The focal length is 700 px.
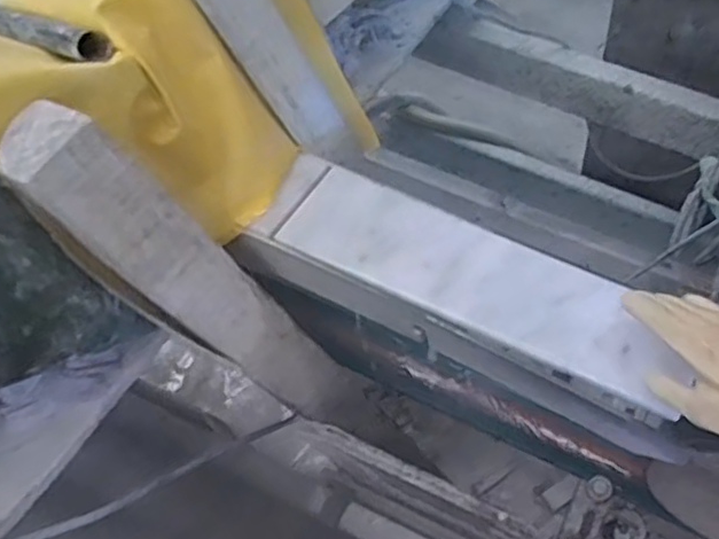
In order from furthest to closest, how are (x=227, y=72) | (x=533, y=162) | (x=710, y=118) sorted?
1. (x=533, y=162)
2. (x=710, y=118)
3. (x=227, y=72)

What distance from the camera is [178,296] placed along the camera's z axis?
651mm

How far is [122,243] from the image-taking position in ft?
1.932

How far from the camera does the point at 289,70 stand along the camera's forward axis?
728mm

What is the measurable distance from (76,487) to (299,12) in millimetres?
974

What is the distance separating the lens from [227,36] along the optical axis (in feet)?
2.183

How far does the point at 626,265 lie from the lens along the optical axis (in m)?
1.553

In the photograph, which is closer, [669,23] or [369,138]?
[369,138]

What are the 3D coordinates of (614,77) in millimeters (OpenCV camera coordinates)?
(439, -333, 1164)

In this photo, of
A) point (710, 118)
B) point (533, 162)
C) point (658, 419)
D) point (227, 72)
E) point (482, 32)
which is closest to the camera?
point (658, 419)

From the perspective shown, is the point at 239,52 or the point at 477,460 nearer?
the point at 239,52

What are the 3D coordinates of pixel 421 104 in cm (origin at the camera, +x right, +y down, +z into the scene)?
(14.7, -37.0, 160.8)

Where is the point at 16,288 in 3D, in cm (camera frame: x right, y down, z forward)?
(-23.5, 1.5, 56.1)

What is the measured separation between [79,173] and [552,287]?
38.1 centimetres

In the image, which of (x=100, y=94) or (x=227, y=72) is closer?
(x=100, y=94)

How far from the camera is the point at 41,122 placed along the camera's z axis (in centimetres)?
55.7

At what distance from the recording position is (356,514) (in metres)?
1.147

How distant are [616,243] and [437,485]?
986 mm

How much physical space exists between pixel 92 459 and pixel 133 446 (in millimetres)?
67

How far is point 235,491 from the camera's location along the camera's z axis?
1411 mm

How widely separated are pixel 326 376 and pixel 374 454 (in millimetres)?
124

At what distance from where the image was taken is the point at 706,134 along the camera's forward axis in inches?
43.97

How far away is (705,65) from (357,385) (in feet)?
3.292
